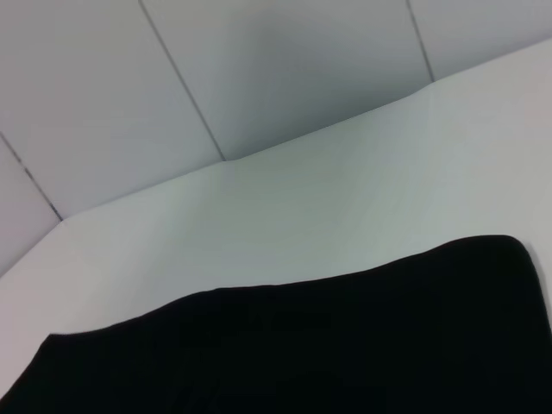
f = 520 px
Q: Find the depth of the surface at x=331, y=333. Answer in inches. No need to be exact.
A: Maybe 16 inches.
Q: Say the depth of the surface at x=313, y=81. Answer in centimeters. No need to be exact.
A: The depth is 83 centimeters.
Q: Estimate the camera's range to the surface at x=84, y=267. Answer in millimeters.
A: It's about 840 millimeters away.
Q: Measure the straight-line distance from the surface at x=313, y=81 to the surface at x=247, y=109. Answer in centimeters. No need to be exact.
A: approx 12 centimeters
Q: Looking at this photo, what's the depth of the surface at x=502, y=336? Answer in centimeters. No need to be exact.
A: About 33 centimeters.
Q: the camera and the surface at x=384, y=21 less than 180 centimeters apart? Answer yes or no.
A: Yes
